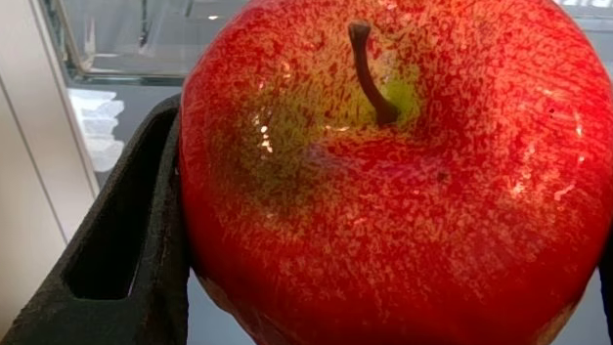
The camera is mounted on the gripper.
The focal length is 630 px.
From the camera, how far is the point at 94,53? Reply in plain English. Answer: From the viewpoint of this photo, the point at 94,53 is 45.3 centimeters away.
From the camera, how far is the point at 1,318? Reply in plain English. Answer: From the viewpoint of this photo, the point at 1,318 is 89.2 centimeters away.
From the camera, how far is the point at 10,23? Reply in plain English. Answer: From the viewpoint of this photo, the point at 10,23 is 53.6 centimeters away.
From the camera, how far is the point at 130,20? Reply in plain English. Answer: From the viewpoint of this photo, the point at 130,20 is 43.3 centimeters away.
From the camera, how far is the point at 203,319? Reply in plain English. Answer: From the viewpoint of this photo, the point at 203,319 is 73.5 centimeters away.
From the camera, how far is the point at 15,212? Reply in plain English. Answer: From the viewpoint of this photo, the point at 15,212 is 73.8 centimeters away.
